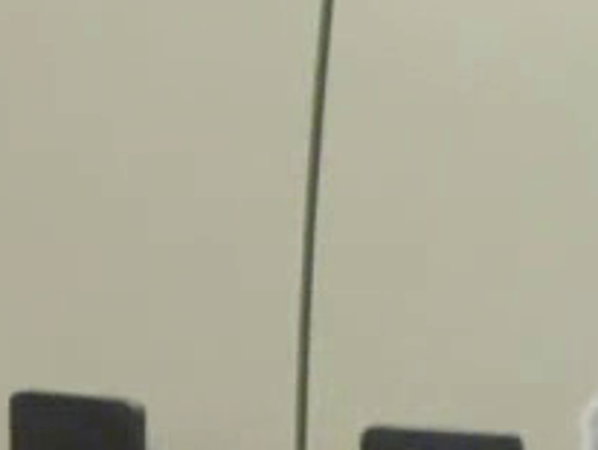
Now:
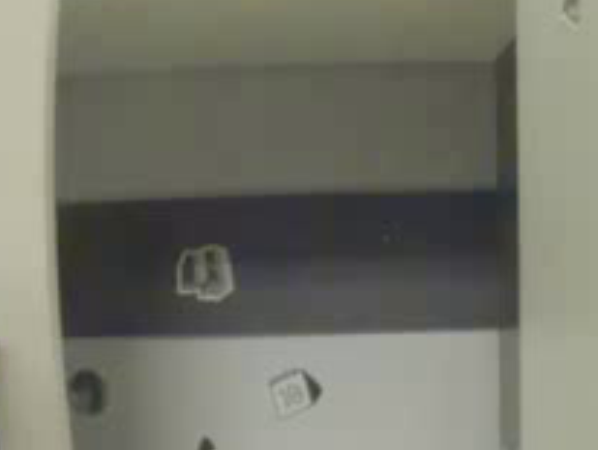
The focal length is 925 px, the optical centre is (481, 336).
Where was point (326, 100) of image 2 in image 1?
out of view
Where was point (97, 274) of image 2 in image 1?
hidden
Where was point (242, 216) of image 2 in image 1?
hidden
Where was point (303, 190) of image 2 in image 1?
out of view
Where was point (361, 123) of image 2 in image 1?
out of view
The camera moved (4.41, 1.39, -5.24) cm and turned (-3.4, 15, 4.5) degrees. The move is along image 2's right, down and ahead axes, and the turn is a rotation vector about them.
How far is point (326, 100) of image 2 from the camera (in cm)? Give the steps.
Match in image 1: out of view, so can't triangulate
Estimated depth ≈ 41.6 cm
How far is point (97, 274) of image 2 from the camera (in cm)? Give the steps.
Match in image 1: hidden, so can't triangulate
Estimated depth ≈ 40.7 cm
